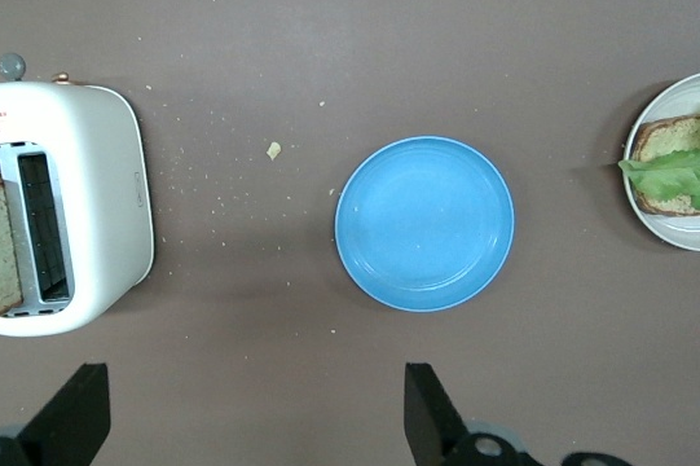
lateral and vertical fingertip move to the toaster seen at (60, 139) - 18.1 cm to the left, 7.7 cm up
the toaster seen at (60, 139) depth from viewpoint - 41.4 cm
